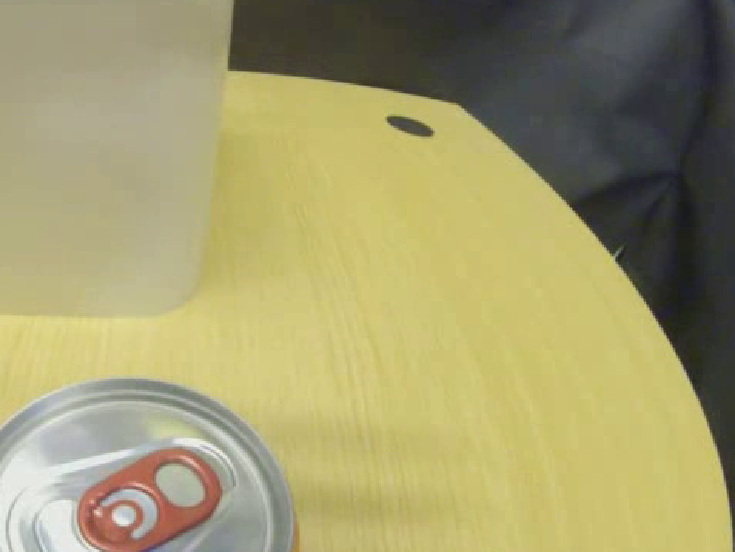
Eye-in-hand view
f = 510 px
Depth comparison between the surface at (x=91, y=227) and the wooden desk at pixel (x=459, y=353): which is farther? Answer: wooden desk at pixel (x=459, y=353)
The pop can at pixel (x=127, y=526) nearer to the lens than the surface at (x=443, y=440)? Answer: Yep.
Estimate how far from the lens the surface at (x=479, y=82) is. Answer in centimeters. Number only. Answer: 66.2
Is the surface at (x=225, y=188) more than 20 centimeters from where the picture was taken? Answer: Yep.
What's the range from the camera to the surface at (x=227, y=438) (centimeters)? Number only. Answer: 9.6
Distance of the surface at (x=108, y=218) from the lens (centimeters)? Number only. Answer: 18.5
